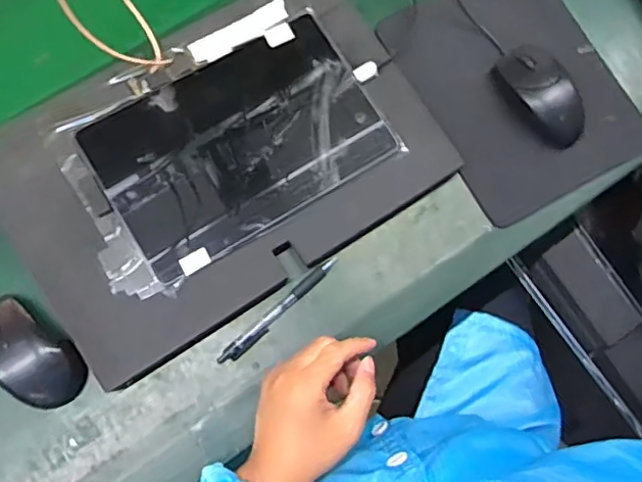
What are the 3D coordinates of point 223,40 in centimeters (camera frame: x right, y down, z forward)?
(-9.4, -19.5, 56.9)

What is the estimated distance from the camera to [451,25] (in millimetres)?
591

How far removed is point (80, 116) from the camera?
549 millimetres

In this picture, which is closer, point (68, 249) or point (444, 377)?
point (68, 249)

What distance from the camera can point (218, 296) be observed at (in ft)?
1.68

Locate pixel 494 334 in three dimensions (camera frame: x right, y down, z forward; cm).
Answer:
(21.7, 11.6, 70.4)

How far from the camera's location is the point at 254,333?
532mm

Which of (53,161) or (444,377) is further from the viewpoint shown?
(444,377)

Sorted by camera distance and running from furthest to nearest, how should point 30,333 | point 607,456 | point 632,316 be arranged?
point 632,316, point 30,333, point 607,456

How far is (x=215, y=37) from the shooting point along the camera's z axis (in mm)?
573

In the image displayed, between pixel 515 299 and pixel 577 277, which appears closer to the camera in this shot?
pixel 577 277

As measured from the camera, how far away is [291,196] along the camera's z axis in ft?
1.75

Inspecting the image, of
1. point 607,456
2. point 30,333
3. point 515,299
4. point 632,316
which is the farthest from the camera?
point 515,299

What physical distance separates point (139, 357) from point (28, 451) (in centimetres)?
12.4

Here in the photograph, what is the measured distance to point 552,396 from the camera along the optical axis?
27.65 inches

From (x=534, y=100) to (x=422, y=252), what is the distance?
0.622ft

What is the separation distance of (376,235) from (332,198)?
5.6 cm

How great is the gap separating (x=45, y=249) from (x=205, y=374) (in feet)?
0.59

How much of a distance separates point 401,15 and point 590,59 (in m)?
0.21

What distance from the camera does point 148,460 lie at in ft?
1.66

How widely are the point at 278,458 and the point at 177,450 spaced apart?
0.357ft

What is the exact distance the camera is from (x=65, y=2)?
517mm

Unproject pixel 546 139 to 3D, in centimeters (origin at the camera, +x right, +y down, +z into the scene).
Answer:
(23.0, -10.3, 57.4)
